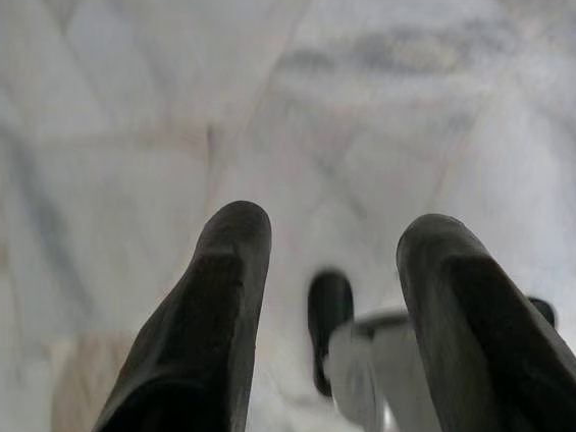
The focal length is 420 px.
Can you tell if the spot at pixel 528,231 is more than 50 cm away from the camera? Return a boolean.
True
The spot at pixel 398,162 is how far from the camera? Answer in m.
About 0.654 m.
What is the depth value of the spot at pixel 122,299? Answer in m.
About 0.679 m.
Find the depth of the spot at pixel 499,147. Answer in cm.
About 64.8 cm.
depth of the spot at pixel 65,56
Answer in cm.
About 68.7 cm.
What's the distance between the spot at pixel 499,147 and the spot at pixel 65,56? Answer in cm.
About 71.2 cm.
